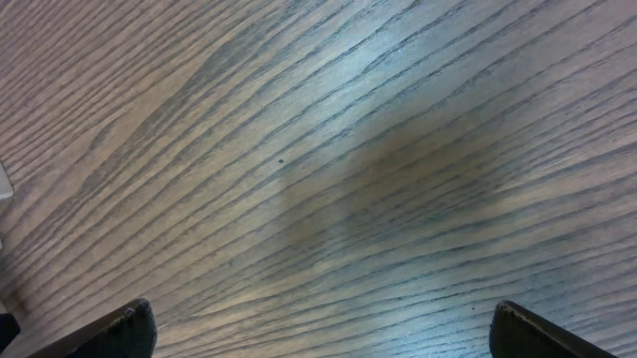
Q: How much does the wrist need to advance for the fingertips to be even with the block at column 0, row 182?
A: About 12.3 centimetres along the axis.
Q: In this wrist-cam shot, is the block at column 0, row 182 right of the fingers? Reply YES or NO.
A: NO.
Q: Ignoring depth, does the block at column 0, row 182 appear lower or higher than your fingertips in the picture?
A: The block at column 0, row 182 is higher in the picture.
